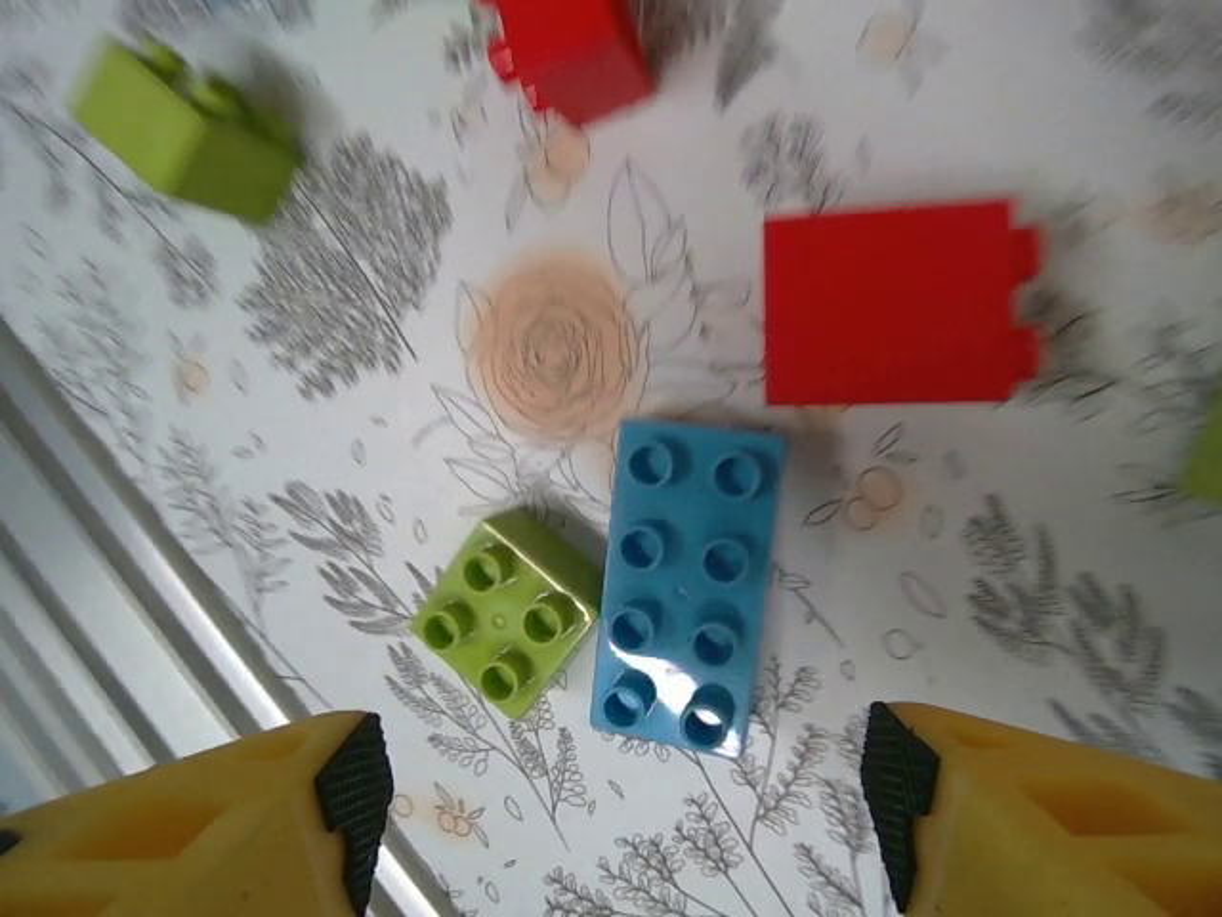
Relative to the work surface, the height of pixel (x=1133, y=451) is 0.0 cm.
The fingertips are 7.2 cm off the work surface.
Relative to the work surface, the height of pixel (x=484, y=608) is 1.9 cm.
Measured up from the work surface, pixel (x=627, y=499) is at 2.0 cm.
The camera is 15.9 cm above the work surface.
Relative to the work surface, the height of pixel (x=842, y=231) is 3.1 cm.
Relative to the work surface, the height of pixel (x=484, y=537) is 1.8 cm.
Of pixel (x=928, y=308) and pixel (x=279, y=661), pixel (x=279, y=661) is lower.
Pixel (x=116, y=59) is 3.1 cm above the work surface.
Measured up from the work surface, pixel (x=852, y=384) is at 3.2 cm.
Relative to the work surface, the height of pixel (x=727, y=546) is 2.0 cm.
